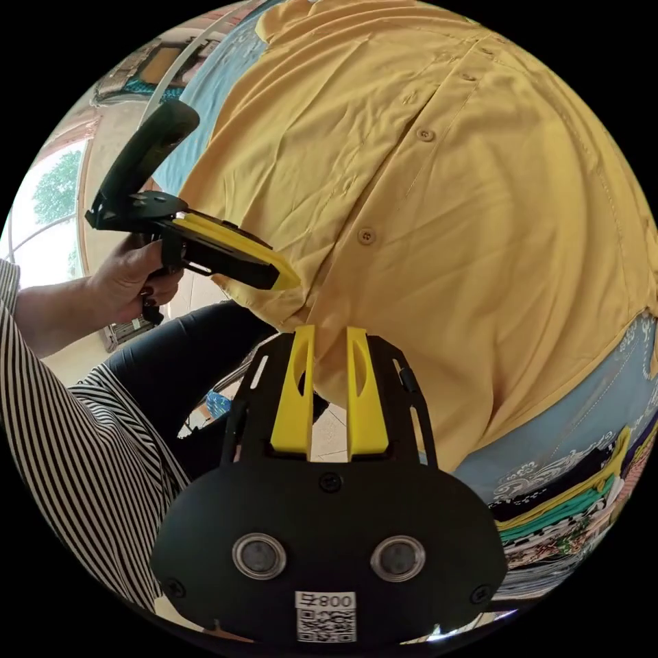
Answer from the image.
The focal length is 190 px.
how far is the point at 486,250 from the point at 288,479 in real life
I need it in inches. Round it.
7
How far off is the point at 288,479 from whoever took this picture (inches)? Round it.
2
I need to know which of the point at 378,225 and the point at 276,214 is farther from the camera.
point at 276,214
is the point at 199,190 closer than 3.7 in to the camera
no
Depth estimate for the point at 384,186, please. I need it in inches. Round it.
4
